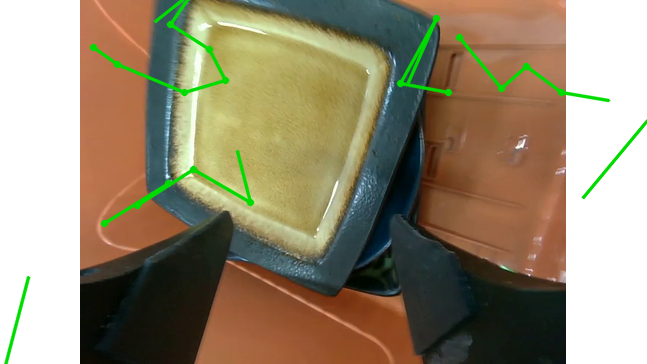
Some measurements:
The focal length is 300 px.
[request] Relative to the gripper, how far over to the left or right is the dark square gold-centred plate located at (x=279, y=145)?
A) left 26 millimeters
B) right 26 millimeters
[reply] A)
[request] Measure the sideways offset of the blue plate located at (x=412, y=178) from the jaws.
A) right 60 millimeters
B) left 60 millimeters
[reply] A)
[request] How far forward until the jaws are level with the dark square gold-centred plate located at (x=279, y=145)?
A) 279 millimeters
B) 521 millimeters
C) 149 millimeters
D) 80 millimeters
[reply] D)
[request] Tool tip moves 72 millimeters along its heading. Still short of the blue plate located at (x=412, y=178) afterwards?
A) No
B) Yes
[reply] A)
